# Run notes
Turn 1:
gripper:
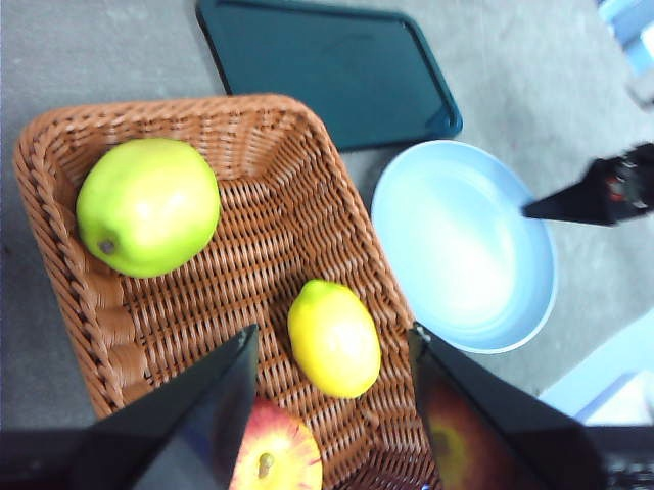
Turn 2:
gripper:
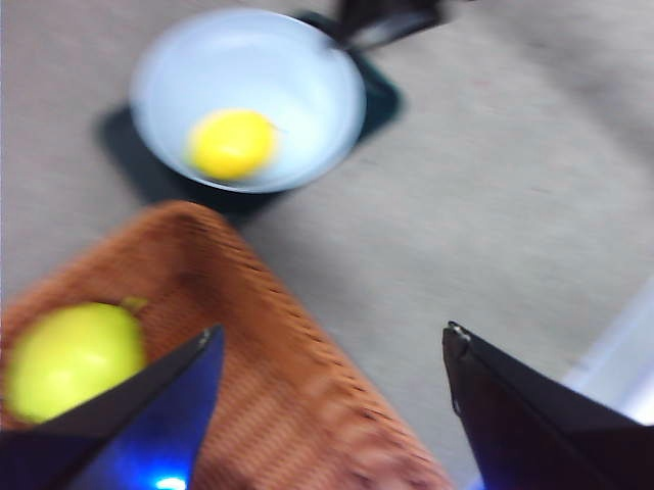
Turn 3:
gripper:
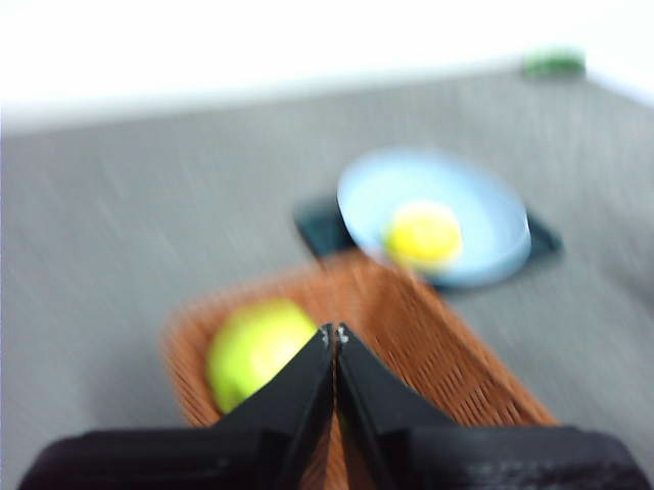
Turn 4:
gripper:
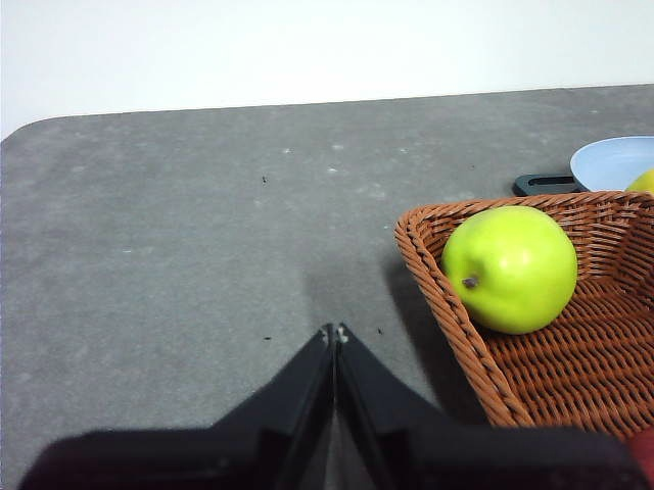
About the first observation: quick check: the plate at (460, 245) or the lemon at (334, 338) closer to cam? the lemon
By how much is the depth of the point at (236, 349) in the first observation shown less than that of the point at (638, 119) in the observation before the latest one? 721 mm
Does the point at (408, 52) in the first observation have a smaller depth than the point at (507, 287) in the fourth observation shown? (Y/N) N
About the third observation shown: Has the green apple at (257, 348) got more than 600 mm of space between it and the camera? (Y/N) N
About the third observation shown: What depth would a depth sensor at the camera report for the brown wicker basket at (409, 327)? 362 mm
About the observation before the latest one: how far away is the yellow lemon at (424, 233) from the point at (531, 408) 192 mm
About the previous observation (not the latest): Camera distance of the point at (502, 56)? 980 mm
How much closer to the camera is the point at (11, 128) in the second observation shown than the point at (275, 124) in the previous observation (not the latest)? 235 mm
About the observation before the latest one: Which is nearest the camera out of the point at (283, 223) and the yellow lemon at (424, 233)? the yellow lemon at (424, 233)
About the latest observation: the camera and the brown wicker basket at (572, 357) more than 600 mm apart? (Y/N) N
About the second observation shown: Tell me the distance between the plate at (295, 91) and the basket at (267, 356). 273 mm
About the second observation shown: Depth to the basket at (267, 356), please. 364 mm
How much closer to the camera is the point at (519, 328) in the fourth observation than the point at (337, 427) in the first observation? 71 mm
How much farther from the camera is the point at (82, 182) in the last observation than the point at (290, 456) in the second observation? 426 mm
